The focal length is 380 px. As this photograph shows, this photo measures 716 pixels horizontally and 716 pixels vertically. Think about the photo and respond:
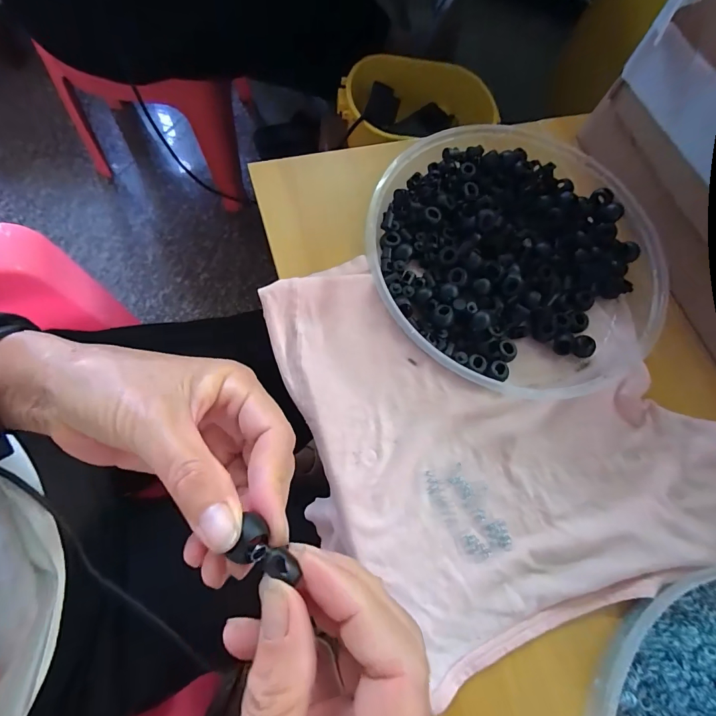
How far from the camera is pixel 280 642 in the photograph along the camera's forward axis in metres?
0.119

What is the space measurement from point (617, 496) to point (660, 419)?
70 millimetres

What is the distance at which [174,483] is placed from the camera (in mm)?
145

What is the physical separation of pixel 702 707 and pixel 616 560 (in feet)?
0.269

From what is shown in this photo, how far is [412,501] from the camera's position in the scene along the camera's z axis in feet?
0.861

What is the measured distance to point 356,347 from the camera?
295 millimetres

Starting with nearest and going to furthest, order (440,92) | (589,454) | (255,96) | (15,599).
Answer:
(15,599) < (589,454) < (440,92) < (255,96)

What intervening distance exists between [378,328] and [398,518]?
0.453ft

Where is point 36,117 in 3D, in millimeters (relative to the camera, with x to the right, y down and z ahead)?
(-775, -580, 925)

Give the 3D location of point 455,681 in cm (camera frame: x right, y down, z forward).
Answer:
(5.9, 19.5, 23.2)

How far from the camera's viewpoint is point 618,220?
0.325 meters

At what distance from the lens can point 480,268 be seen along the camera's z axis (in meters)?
0.305

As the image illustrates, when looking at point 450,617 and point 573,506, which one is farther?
point 573,506

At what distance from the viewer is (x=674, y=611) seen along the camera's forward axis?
24.9cm

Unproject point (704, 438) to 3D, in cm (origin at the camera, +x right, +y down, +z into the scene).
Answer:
(26.7, 6.2, 29.5)

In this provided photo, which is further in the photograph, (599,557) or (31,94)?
(31,94)

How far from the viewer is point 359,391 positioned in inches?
11.22

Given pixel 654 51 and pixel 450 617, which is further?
pixel 654 51

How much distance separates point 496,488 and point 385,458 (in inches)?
3.21

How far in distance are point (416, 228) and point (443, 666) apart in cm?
31.0

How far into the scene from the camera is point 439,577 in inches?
9.83

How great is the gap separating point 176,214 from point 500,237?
32.76 inches

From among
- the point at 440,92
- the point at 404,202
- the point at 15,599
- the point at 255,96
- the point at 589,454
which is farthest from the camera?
the point at 255,96
